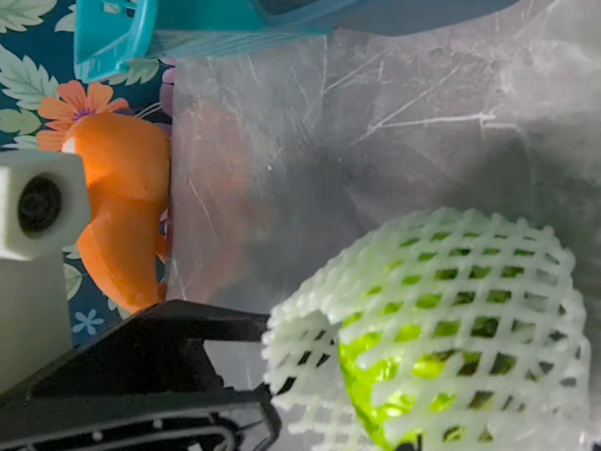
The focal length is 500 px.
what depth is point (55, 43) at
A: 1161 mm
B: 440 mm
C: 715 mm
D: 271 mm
C
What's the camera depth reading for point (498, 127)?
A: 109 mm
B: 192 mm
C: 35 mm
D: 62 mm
B
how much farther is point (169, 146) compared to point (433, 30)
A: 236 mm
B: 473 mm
B
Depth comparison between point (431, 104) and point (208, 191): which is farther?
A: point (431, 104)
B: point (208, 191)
B
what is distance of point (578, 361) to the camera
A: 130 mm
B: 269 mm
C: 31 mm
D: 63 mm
A
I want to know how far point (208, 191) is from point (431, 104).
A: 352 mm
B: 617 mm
A
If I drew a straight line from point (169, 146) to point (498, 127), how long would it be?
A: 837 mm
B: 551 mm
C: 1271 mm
B
